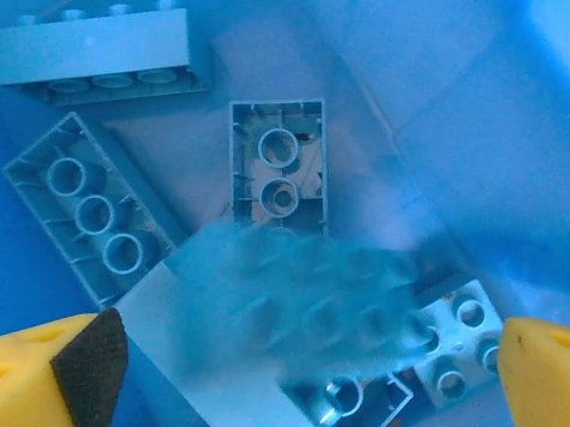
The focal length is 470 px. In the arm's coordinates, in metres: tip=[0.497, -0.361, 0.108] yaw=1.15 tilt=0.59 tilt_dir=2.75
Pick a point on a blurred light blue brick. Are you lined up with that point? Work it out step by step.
Blurred light blue brick: pixel (287, 296)
Spot straight below the gripper: (312, 322)
Error right in the picture ≈ -0.006 m
Error up in the picture ≈ 0.006 m
Picture right, in the arm's axes = (cos(yaw), sin(yaw)) = (cos(1.15), sin(1.15)) = (0.408, 0.913)
Picture up, in the arm's axes = (-sin(yaw), cos(yaw)) = (-0.913, 0.408)
Move = error right * picture right + error up * picture up = -0.006 * (0.408, 0.913) + 0.006 * (-0.913, 0.408) = (-0.008, -0.003) m
New position = tip + move = (0.497, -0.361) + (-0.008, -0.003) = (0.489, -0.364) m
Distance to move = sqrt((-0.008)^2 + (-0.003)^2) = 0.009 m
Lined up (within 0.02 m)? 0.009 < 0.02, so yes
